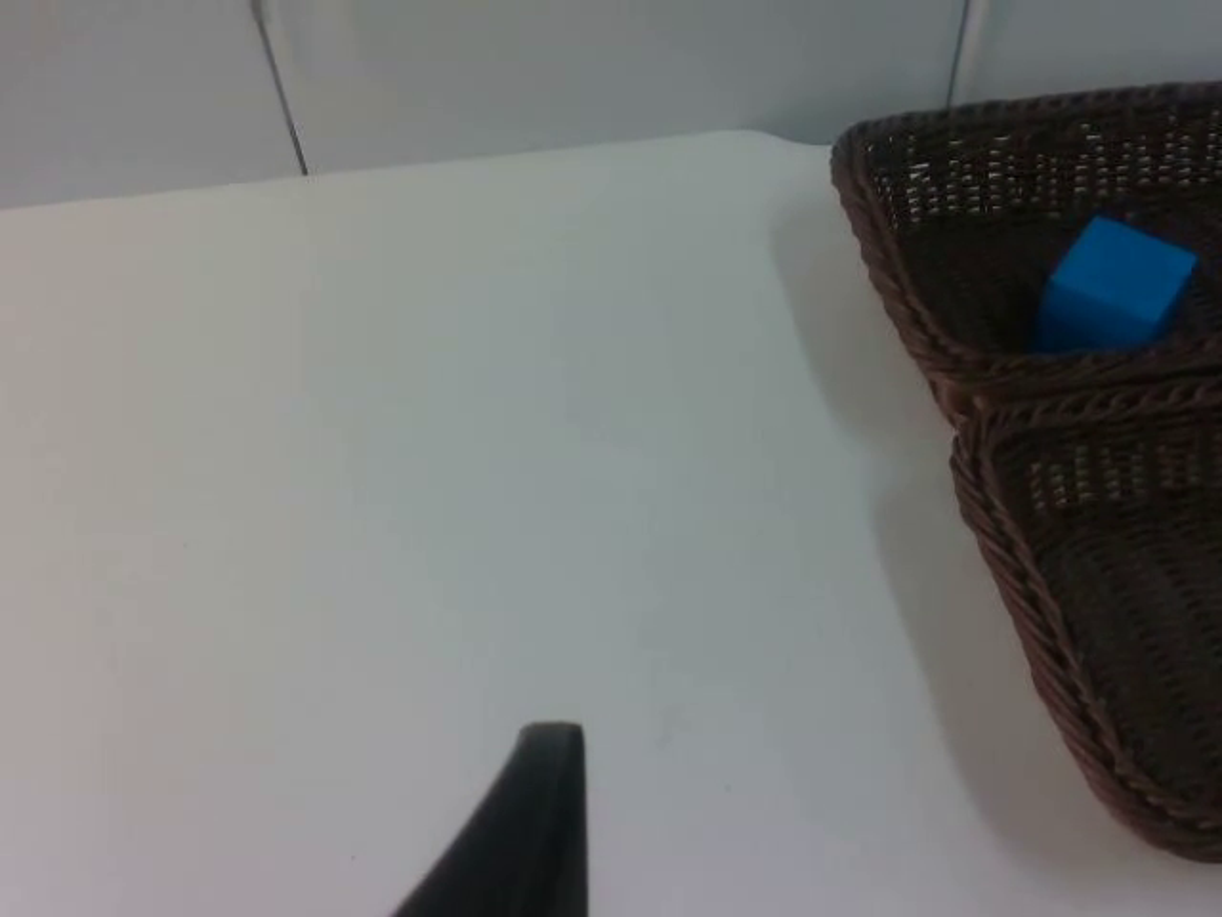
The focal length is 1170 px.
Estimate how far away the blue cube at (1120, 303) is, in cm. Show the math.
Real span ≈ 5.1 cm
Endpoints: (1053, 275), (1167, 323)
Span in pixels = √((1167 - 1053)² + (323 - 275)²) = 124 px
Distance from the camera = focal length · real span / span in pixels = 1170 · 5.1 / 124 = 48.1 cm
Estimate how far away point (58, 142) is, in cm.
66.2
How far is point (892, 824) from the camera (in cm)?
42.9
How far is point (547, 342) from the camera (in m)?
0.60
